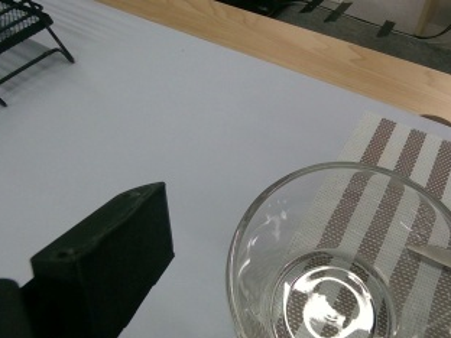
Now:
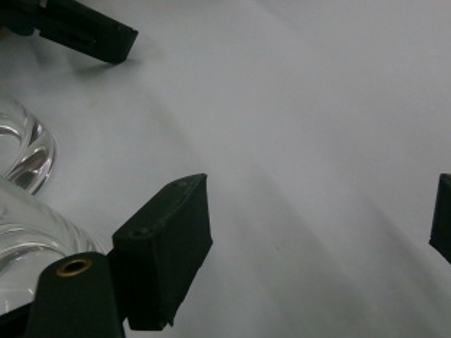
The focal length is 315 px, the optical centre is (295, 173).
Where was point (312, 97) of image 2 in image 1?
[3, 224]
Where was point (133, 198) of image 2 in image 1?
out of view
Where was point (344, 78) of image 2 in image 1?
[34, 197]
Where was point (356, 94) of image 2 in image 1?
[43, 210]
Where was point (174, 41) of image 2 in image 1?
out of view
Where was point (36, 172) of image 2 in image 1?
out of view
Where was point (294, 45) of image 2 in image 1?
out of view
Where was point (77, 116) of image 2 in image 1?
out of view
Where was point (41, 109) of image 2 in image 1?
out of view
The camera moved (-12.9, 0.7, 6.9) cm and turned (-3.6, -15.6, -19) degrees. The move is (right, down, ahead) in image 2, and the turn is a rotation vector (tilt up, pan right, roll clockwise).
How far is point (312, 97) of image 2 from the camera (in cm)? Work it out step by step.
Match in image 1: (3, 224)
Lens distortion: small
Without the rotation = (3, 224) rotated by (3.6, 15.6, 19) degrees = (134, 129)
Shift in x = 134 - 312 = -178 px
Pixels from centre = 134 - 295 = -161 px
Depth = (focal length × move right - pixels from centre × move ahead) / shift = (315 × (-12.9) - (-161) × 6.9) / (-178) = (-4063.5 - (-1110.9)) / (-178) = -2952.6 / (-178) = 16.6 cm
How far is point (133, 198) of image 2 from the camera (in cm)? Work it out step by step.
Match in image 1: out of view, so can't triangulate
Estimated depth ≈ 13.9 cm
